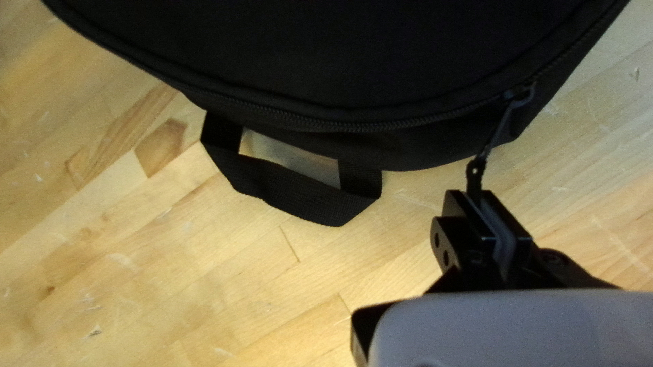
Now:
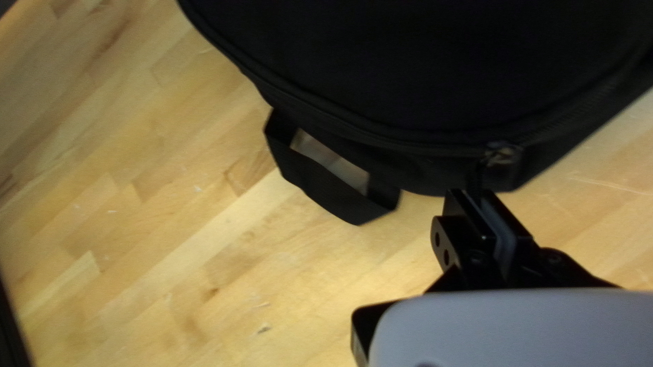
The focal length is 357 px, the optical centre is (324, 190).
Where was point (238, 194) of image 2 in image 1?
[77, 187]
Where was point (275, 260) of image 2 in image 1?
[110, 261]
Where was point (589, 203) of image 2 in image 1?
[411, 224]
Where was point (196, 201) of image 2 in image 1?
[36, 191]
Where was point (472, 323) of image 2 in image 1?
on the gripper
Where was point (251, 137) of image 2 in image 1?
[94, 125]
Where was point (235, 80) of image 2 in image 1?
[80, 58]
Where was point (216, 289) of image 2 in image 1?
[52, 287]
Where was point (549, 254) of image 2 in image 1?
on the gripper
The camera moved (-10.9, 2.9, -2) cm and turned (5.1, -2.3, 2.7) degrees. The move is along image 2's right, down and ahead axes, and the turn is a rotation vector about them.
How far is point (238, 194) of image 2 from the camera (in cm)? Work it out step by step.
Match in image 1: (77, 187)
Lens distortion: small
Corrected for the turn = (77, 187) rotated by (-5.1, 2.3, -2.7) degrees = (97, 230)
Parallax in x = 97 - 238 = -141 px
Pixels from centre = 97 - 324 = -227 px
Depth = (focal length * move right - pixels from centre * move ahead) / parallax = (357 * (-10.9) - (-227) * (-2)) / (-141) = (-3891.3 - 454) / (-141) = -4345.3 / (-141) = 30.8 cm
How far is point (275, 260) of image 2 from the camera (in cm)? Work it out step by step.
Match in image 1: (110, 261)
Lens distortion: small
Corrected for the turn = (110, 261) rotated by (-5.1, 2.3, -2.7) degrees = (129, 302)
Parallax in x = 129 - 275 = -146 px
Pixels from centre = 129 - 324 = -195 px
Depth = (focal length * move right - pixels from centre * move ahead) / parallax = (357 * (-10.9) - (-195) * (-2)) / (-146) = (-3891.3 - 390) / (-146) = -4281.3 / (-146) = 29.3 cm
